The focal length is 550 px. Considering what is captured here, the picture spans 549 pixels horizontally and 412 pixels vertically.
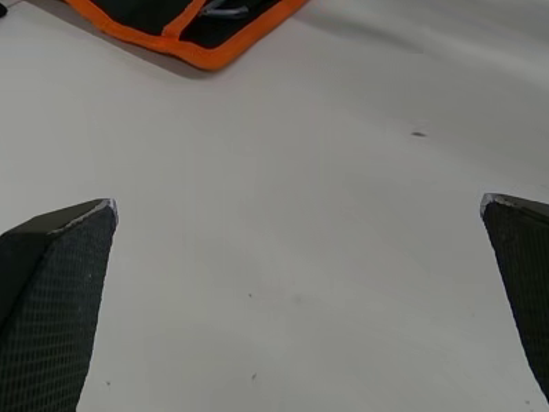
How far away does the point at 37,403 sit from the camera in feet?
0.223

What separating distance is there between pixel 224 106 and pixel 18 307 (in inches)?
7.96

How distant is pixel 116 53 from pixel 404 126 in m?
0.150

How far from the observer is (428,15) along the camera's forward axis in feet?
1.117

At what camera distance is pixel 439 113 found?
0.277 meters

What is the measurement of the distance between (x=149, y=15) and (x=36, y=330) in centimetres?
24.5

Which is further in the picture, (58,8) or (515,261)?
(58,8)

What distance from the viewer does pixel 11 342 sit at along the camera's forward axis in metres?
0.061

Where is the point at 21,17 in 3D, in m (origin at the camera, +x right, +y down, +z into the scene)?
(-0.136, -0.101, 0.277)

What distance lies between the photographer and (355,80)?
0.285m

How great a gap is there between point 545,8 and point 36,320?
0.403 m

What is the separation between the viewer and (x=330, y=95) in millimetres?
274

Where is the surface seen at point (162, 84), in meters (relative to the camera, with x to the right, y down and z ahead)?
(-0.055, -0.059, 0.260)

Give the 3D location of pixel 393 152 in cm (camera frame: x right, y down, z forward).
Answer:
(5.5, -2.5, 25.2)

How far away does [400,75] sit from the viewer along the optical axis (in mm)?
294

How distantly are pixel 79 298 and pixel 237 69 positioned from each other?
0.698 feet

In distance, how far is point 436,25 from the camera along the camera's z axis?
334 mm

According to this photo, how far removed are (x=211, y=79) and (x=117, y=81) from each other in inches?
1.82

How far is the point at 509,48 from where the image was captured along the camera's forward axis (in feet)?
1.080
